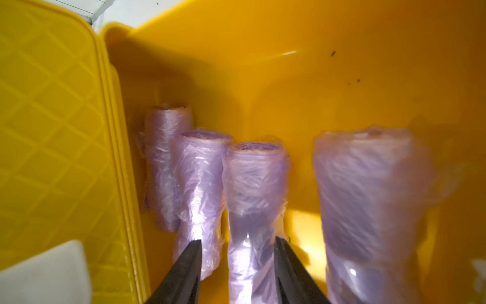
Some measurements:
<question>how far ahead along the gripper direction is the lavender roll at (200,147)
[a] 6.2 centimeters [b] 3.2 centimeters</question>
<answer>[b] 3.2 centimeters</answer>
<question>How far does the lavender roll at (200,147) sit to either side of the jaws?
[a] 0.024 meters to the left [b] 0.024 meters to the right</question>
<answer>[a] 0.024 meters to the left</answer>
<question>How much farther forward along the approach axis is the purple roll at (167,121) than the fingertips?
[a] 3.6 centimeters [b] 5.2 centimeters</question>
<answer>[b] 5.2 centimeters</answer>
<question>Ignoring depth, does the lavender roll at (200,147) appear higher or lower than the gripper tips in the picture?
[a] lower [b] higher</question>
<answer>[b] higher</answer>
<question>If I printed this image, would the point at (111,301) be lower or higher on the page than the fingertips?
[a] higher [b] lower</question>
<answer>[b] lower</answer>
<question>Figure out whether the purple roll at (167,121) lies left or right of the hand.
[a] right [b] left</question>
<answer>[b] left</answer>
